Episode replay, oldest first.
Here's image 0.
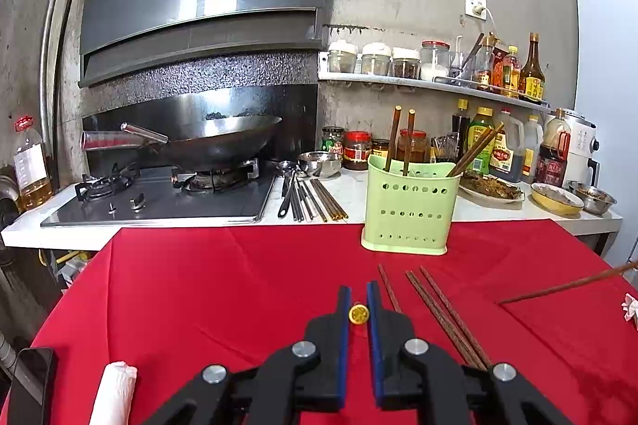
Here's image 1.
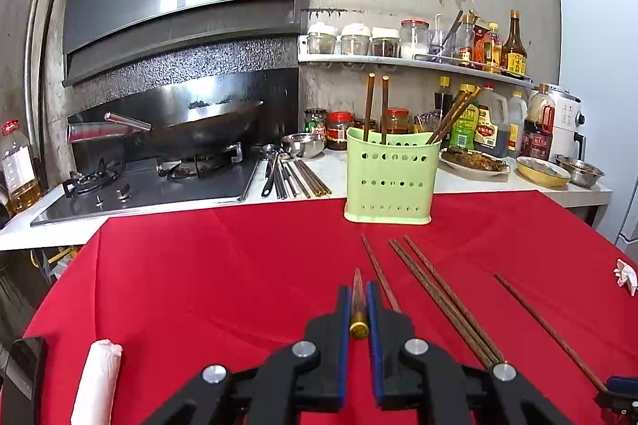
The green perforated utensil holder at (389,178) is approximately 132mm in width.
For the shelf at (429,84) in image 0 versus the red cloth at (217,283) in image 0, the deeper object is the shelf.
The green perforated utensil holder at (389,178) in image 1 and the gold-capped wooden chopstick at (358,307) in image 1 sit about 321mm from each other.
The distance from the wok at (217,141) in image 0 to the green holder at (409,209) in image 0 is 393mm.
